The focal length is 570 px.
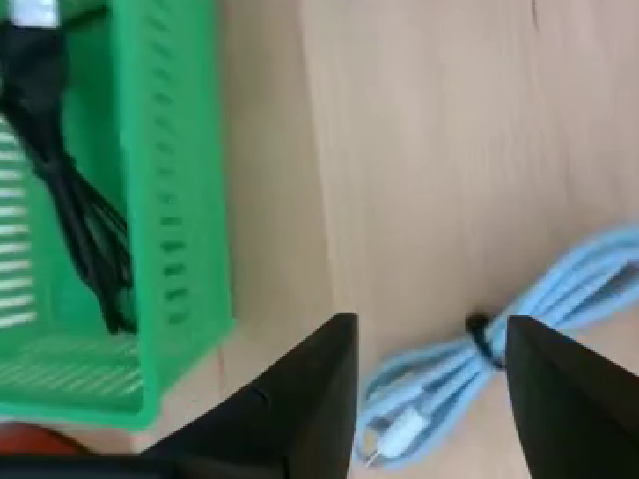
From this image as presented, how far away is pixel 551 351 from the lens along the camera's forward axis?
8.5 centimetres

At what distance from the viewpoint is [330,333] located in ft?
0.31

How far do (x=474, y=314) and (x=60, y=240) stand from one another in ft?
0.55

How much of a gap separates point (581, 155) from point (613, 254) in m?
0.03

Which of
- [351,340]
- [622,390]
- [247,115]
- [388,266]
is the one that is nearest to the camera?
[622,390]

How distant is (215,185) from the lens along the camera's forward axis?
0.625 feet

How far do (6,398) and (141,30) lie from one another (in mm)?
117

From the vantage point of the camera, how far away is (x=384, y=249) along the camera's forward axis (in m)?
0.18

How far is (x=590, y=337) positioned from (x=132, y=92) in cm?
14.1

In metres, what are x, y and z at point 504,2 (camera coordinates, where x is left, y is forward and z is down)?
(-0.055, 0.162, -0.070)

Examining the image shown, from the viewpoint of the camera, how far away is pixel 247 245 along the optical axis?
0.673 ft

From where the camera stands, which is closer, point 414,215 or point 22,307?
point 414,215

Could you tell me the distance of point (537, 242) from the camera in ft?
0.53

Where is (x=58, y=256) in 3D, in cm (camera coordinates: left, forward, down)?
(10.3, 24.1, 0.7)

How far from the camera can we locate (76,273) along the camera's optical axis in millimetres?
218

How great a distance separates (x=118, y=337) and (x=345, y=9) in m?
0.14

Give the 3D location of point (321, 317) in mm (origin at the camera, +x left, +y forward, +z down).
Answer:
(-1, 194, 26)

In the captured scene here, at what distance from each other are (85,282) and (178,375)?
2.85 inches

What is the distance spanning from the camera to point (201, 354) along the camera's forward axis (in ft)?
0.59

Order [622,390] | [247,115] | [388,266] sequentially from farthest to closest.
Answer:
[247,115] → [388,266] → [622,390]

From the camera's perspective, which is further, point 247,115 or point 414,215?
point 247,115

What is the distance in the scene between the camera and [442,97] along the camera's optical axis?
17.2 centimetres

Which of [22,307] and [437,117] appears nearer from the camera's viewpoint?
[437,117]
